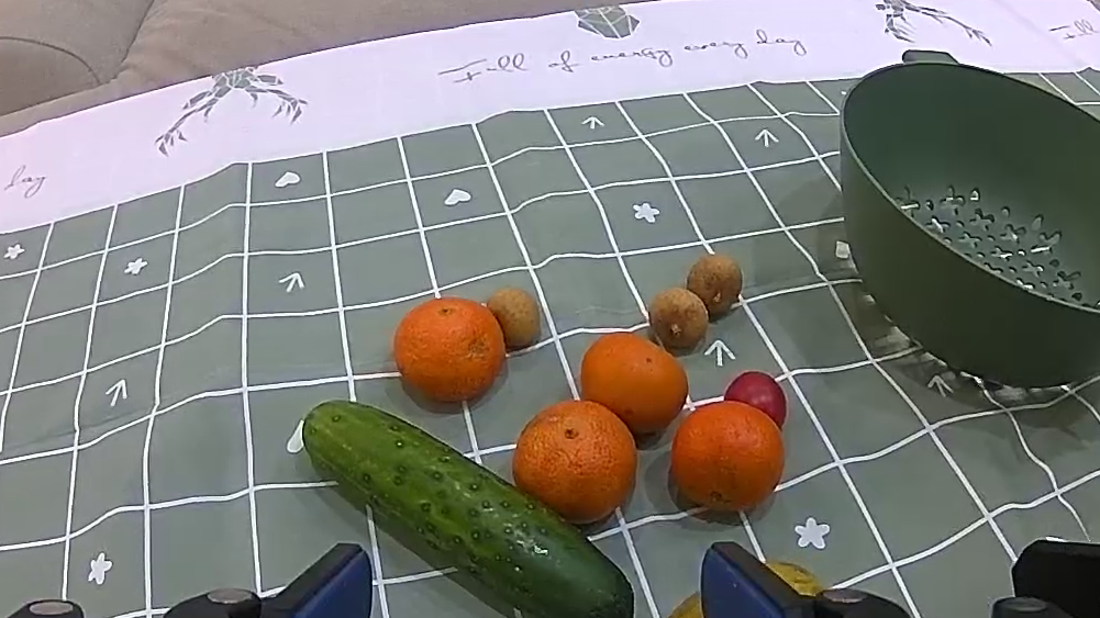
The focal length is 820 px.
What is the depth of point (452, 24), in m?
0.613
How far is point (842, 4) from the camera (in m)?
0.621
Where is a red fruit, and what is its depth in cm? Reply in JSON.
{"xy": [759, 391], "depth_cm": 32.4}
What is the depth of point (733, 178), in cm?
44.8
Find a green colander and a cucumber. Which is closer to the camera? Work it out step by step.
Green colander: at (1015, 237), depth ≈ 41.5 cm
Cucumber: at (460, 510), depth ≈ 27.6 cm
Depths: 27.6 < 41.5
Answer: cucumber
